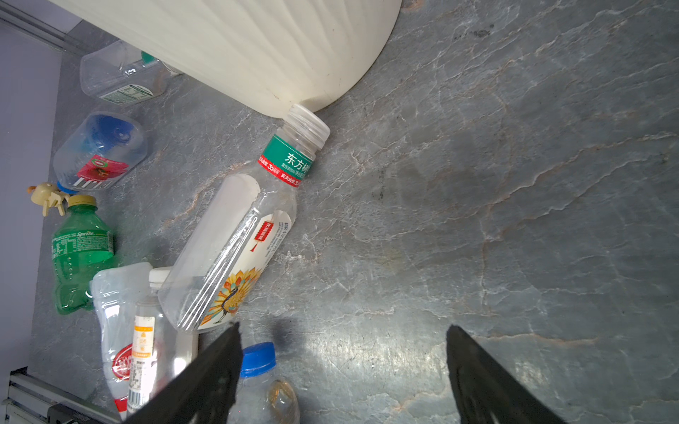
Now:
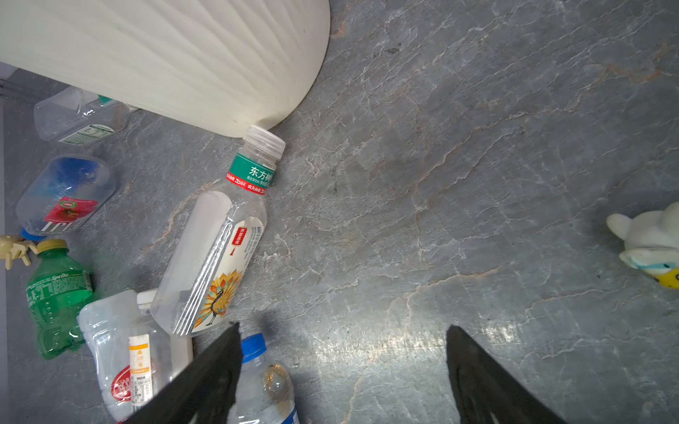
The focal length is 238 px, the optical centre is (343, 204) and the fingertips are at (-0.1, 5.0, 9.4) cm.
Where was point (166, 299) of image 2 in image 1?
[178, 283]
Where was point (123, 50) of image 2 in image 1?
out of view
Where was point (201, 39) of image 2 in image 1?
out of view
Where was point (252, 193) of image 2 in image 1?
[284, 183]
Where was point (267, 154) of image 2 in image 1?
[308, 141]
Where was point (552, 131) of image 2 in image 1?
out of view
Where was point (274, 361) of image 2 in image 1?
[282, 377]
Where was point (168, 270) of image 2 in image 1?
[185, 250]
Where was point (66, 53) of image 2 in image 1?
out of view
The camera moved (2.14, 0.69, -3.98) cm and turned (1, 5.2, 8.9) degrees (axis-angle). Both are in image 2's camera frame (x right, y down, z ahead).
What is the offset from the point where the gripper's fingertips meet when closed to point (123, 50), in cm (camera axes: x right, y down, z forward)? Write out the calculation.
In image 1: out of view, so can't triangulate
Depth by eye ~ 13.9 cm
Right of the camera ~ -12.9 cm
Down from the camera ~ -8.4 cm
Offset = (right, down, depth) - fingertips = (-12.9, -8.4, 13.9) - (-0.1, 5.0, 9.4) = (-12.8, -13.4, 4.5) cm
Between the fingers? no
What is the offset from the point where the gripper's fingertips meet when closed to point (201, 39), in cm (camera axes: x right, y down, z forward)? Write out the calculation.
In image 1: out of view, so can't triangulate
Depth by eye ~ 15.5 cm
Right of the camera ~ -9.3 cm
Down from the camera ~ -10.1 cm
Offset = (right, down, depth) - fingertips = (-9.3, -10.1, 15.5) - (-0.1, 5.0, 9.4) = (-9.2, -15.1, 6.1) cm
Between the fingers? no
